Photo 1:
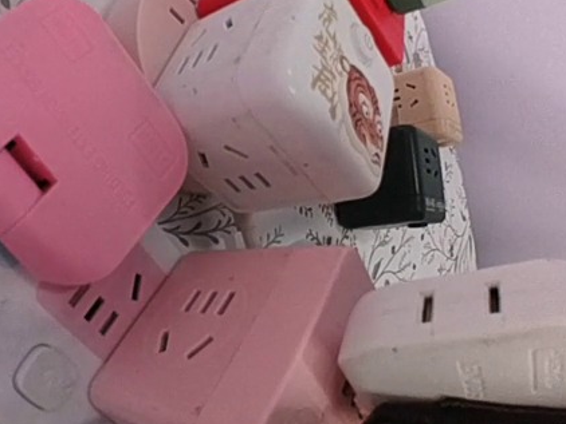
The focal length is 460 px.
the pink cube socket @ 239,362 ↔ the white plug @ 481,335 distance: 4.9 cm
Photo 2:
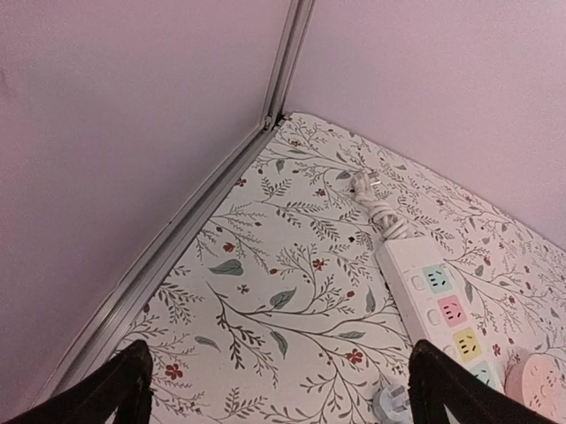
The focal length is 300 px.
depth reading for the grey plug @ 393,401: 21.3 cm
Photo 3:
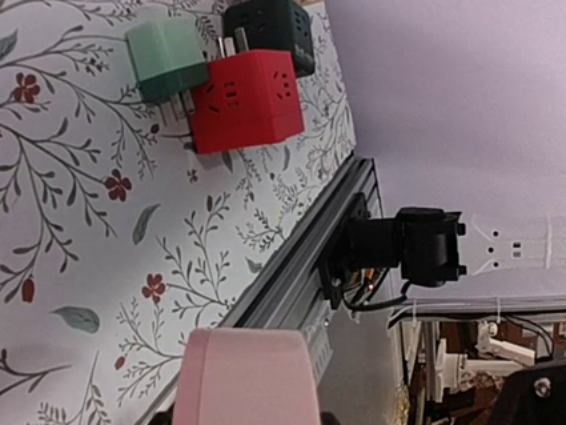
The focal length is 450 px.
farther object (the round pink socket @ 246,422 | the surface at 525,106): the surface at 525,106
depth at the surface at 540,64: 57.8 cm
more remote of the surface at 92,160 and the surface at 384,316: the surface at 384,316
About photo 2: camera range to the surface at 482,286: 35.3 cm
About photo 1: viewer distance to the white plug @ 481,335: 7.0 cm
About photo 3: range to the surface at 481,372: 127.7 cm
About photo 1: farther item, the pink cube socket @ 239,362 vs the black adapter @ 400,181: the black adapter
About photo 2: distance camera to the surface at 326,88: 50.5 cm
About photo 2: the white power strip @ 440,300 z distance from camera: 28.4 cm
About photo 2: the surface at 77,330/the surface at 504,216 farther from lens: the surface at 504,216
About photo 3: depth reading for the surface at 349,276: 54.2 cm
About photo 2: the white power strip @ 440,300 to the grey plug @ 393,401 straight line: 12.3 cm
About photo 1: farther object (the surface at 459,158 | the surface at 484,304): the surface at 459,158
